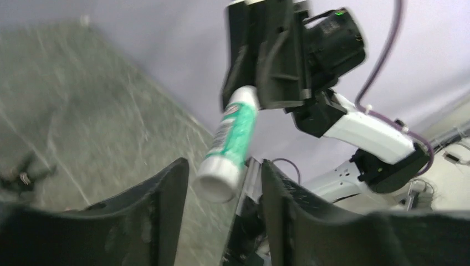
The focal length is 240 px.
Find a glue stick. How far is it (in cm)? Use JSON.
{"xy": [216, 182], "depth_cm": 10.3}
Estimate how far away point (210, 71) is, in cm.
76.0
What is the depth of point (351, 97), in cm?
73.8
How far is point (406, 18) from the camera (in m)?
0.60
